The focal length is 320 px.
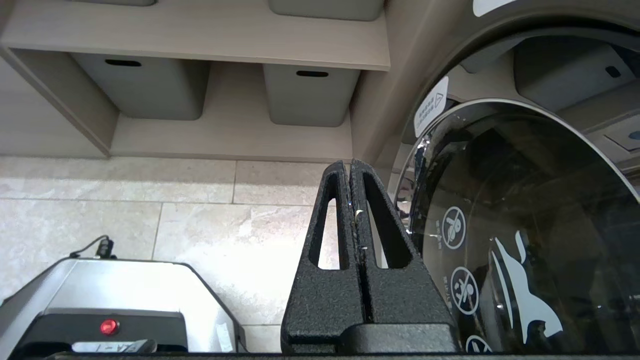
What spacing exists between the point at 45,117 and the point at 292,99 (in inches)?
23.05

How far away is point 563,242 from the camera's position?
257 millimetres

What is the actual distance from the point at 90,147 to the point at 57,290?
1.383 ft

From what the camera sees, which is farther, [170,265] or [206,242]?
[206,242]

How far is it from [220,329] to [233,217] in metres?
0.384

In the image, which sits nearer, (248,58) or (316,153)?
(248,58)

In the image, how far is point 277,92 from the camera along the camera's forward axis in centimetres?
86.4

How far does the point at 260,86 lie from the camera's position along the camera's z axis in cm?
107.4

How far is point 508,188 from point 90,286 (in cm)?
71.6

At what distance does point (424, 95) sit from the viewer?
1.589ft

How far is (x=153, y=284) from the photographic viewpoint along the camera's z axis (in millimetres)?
619

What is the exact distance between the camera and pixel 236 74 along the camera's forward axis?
3.542ft

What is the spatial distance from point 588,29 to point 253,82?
97.5cm

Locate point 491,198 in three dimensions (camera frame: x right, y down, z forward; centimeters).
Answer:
(17.8, 1.9, 33.8)

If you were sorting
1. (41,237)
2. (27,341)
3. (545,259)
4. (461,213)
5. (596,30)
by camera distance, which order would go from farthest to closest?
(41,237), (27,341), (461,213), (545,259), (596,30)

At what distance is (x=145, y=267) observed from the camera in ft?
2.065

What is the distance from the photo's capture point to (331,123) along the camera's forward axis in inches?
40.16

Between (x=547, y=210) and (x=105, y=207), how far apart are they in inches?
40.15

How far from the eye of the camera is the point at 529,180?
0.288m

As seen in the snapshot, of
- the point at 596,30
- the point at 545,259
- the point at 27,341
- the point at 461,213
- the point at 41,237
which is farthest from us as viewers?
the point at 41,237

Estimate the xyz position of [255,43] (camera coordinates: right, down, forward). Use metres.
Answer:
(-0.130, -0.268, 0.631)

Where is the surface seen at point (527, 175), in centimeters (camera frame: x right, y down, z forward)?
(18.4, -0.5, 28.9)

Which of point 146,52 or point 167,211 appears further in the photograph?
point 167,211
